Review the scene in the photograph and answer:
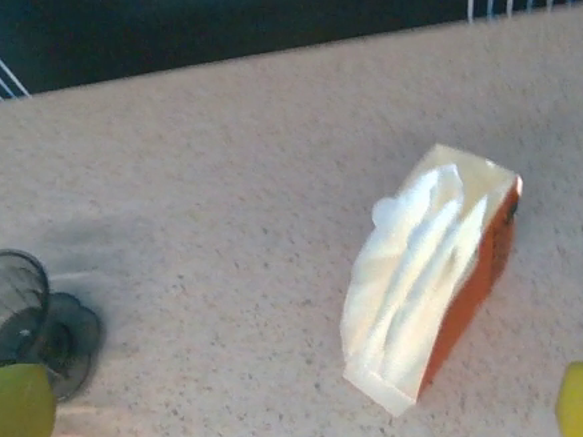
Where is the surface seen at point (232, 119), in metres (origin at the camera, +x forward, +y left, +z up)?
(0.511, 0.057, 0.098)

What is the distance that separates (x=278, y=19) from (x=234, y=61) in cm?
7.1

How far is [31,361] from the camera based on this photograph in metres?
0.341

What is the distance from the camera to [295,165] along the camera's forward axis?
18.21 inches

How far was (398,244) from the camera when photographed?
28.8 centimetres

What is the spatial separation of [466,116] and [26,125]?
0.468 meters

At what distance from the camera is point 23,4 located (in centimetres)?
50.7

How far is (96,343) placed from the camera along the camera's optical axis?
1.350 ft

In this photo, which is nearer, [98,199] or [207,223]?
[207,223]

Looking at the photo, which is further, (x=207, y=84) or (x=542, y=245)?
(x=207, y=84)

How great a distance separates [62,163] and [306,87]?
0.261 meters

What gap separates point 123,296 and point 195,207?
0.317 feet

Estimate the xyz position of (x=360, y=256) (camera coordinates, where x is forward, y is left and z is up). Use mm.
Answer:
(301, -40, -22)

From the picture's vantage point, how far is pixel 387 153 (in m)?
0.447

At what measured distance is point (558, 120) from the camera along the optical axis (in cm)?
42.4

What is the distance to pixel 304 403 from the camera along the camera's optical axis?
35.5 centimetres

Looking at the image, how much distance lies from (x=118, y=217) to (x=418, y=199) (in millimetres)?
298

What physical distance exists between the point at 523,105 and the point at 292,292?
25.3 cm

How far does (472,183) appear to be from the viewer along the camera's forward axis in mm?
283

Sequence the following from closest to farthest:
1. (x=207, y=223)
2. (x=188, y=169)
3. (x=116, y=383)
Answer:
(x=116, y=383)
(x=207, y=223)
(x=188, y=169)

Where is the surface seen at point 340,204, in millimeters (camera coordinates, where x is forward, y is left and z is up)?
(431, -41, 12)

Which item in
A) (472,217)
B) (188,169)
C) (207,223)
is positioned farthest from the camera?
(188,169)
